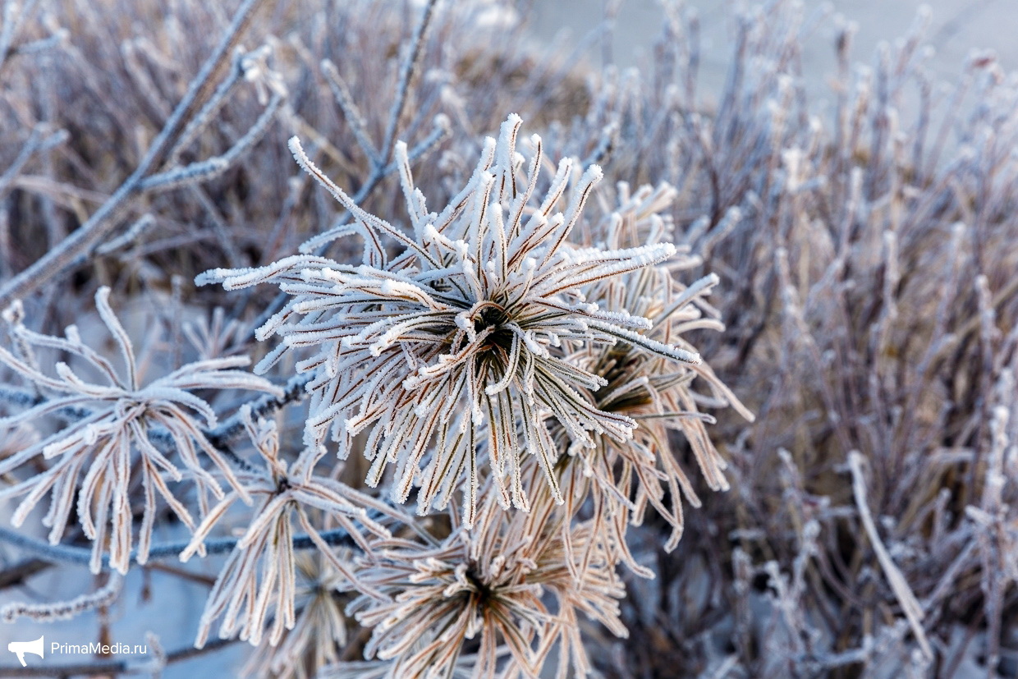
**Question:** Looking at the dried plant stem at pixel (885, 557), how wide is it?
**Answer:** 0.005 m

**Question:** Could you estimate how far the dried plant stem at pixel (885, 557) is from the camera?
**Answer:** 0.443 m

